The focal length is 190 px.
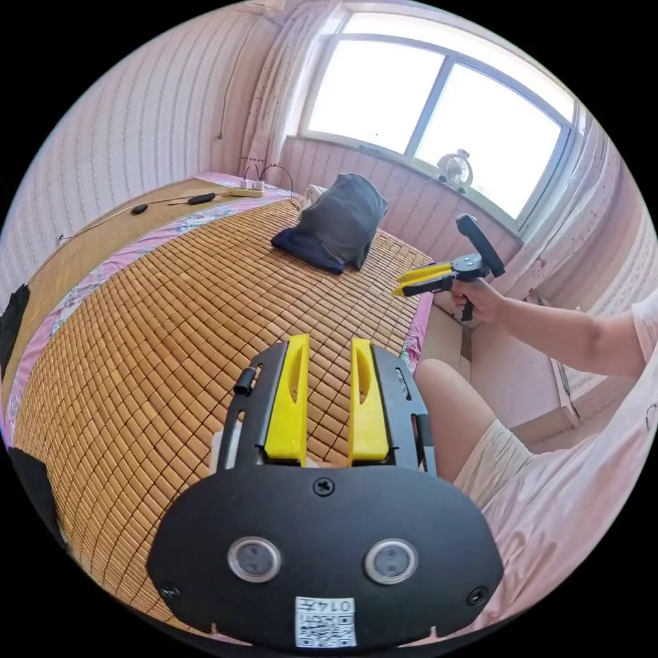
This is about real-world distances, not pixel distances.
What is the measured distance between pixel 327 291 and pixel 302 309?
0.109 m

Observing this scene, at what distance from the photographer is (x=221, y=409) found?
0.303 m

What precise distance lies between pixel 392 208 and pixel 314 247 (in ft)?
3.822

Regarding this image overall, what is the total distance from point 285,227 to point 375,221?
0.376 m

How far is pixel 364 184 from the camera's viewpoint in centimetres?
58.9

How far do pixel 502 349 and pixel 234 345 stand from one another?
1.628m

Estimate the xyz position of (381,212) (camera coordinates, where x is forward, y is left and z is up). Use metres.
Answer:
(0.672, -0.197, 0.492)

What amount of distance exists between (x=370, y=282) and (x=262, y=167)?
181.7 centimetres

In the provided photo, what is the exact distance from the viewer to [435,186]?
1.043m

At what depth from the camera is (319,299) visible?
0.528 meters

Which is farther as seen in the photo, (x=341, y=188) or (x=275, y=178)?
(x=275, y=178)

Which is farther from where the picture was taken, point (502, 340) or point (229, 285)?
point (502, 340)

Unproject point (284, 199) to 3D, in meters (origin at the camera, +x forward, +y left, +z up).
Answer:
(0.955, 0.286, 0.804)

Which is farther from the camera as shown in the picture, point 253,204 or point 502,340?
point 502,340

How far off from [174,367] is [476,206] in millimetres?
1824

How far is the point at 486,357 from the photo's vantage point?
1.235 m

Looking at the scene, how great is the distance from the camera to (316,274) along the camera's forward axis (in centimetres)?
59.1

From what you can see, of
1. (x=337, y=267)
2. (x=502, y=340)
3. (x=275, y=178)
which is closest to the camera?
(x=337, y=267)

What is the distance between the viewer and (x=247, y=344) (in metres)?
0.393

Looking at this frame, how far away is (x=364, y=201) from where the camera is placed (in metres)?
0.601

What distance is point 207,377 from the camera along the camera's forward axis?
1.081 ft

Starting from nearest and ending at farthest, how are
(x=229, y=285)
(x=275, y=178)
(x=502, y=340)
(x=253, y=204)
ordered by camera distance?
(x=229, y=285), (x=253, y=204), (x=502, y=340), (x=275, y=178)

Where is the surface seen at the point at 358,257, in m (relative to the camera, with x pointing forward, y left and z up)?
(0.645, -0.090, 0.274)
